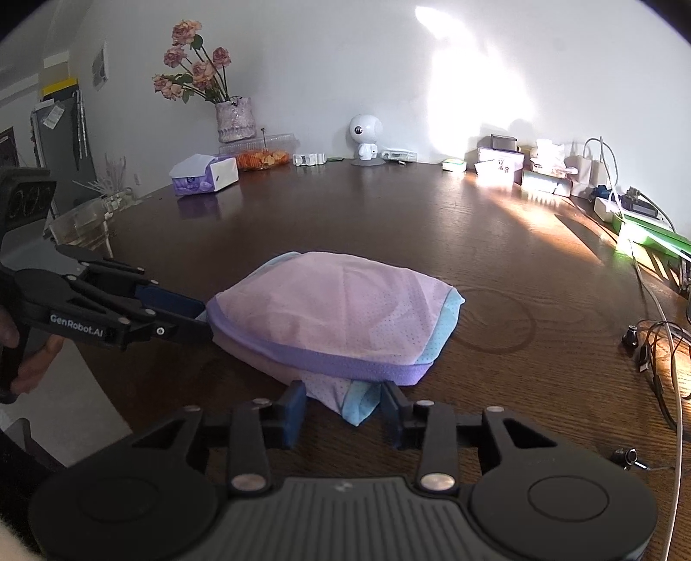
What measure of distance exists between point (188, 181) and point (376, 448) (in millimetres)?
711

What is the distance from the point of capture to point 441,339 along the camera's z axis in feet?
0.566

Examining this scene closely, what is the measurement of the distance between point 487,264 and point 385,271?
0.142 m

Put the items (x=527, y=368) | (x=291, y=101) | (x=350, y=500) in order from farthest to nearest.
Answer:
1. (x=291, y=101)
2. (x=527, y=368)
3. (x=350, y=500)

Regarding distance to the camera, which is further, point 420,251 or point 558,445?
point 420,251

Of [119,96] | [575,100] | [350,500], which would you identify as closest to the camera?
[350,500]

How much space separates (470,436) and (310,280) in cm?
13.9

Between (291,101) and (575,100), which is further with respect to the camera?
(291,101)

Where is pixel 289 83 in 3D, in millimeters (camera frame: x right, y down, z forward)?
(-167, -699, 787)

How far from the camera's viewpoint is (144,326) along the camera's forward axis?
0.162 m

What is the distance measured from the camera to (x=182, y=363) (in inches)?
8.23

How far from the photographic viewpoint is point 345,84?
0.710m

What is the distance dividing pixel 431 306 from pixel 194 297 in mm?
217

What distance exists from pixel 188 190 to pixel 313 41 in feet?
1.829

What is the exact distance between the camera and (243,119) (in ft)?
2.858

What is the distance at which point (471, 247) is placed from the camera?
12.51 inches

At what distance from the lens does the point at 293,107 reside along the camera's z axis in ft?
2.723

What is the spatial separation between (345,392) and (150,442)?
0.097 m

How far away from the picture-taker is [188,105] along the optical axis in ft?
3.639

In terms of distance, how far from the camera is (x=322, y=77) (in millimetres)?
727

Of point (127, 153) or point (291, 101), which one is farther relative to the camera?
point (127, 153)

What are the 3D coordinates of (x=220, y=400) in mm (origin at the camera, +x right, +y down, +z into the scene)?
(-75, 53, 181)

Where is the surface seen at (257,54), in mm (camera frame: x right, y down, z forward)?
(-281, -845, 765)
